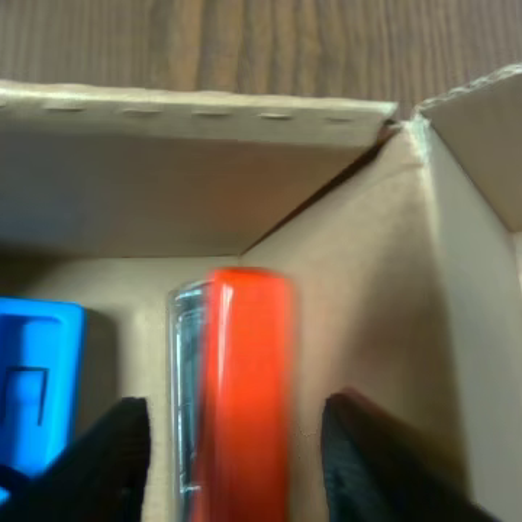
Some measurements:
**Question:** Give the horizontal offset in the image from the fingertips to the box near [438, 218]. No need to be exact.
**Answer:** 3 centimetres to the right

